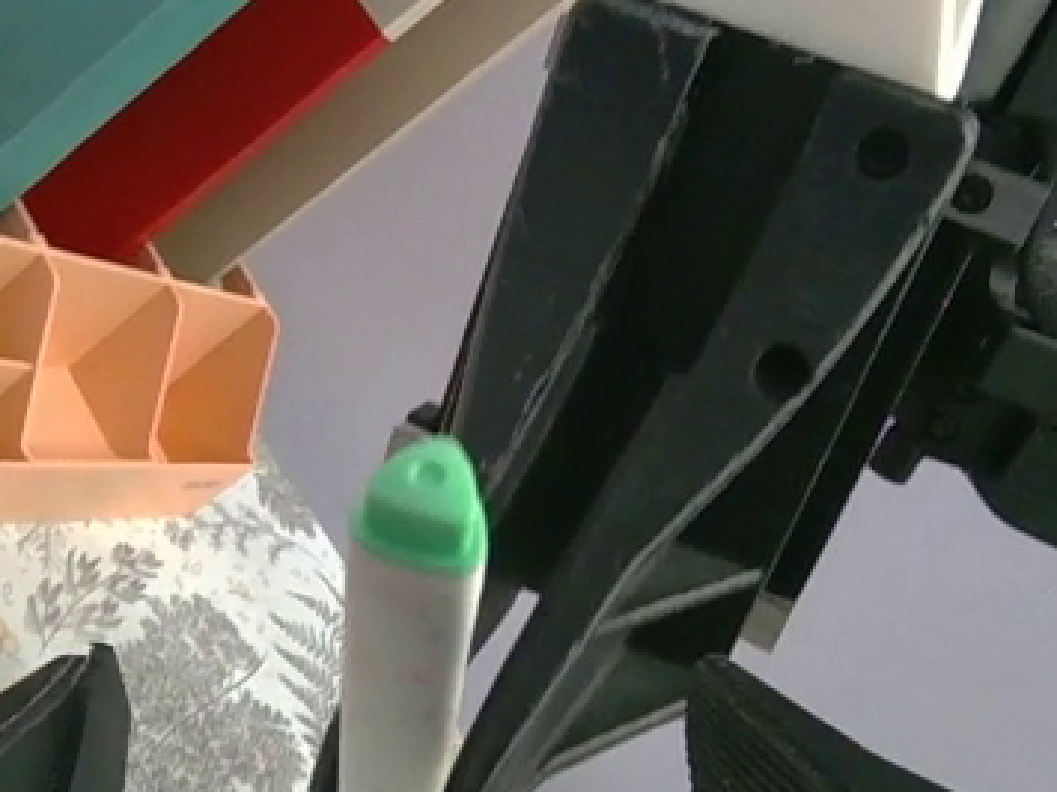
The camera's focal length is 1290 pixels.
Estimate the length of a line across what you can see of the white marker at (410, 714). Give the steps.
Actual span: about 1.2 cm
Edge pixels: (344, 706), (457, 720)
Apparent span = sqrt((457 - 344)^2 + (720 - 706)^2) = 114 px
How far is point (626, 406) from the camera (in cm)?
20.6
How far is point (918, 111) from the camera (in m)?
0.177
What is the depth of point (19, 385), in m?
0.460
